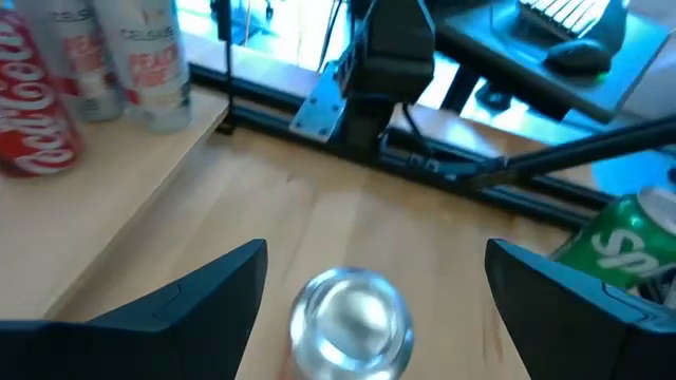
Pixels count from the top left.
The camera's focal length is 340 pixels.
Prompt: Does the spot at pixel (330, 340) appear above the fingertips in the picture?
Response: no

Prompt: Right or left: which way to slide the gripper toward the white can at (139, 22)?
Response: left

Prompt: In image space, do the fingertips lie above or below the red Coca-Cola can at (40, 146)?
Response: below

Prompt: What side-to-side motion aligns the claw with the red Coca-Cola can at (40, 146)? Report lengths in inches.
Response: 9.2 inches to the left

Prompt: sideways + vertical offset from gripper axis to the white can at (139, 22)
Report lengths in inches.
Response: 6.4 inches to the left, 3.5 inches up

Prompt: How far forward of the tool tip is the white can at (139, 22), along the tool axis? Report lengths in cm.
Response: 18.6 centimetres

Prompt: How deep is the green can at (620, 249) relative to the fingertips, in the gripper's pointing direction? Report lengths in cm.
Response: 16.0 centimetres

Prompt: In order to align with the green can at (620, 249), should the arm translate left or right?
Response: right

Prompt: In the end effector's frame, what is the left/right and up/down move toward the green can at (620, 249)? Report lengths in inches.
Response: 9.0 inches to the right, 3.5 inches down

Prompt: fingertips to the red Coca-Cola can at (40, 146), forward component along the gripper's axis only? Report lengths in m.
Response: 0.151 metres

